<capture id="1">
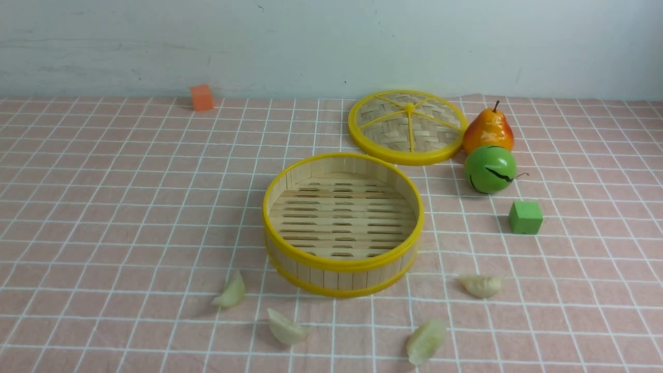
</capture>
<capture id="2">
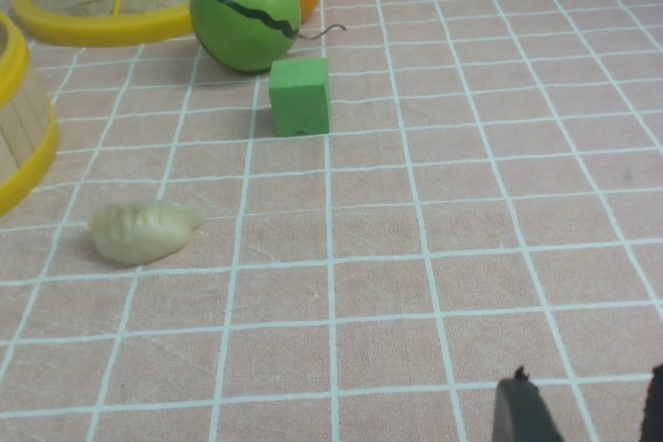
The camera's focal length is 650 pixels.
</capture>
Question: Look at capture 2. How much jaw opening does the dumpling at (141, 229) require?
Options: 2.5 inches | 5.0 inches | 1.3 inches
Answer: 1.3 inches

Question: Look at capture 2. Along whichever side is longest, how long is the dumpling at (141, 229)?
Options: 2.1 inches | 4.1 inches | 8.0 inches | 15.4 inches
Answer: 2.1 inches

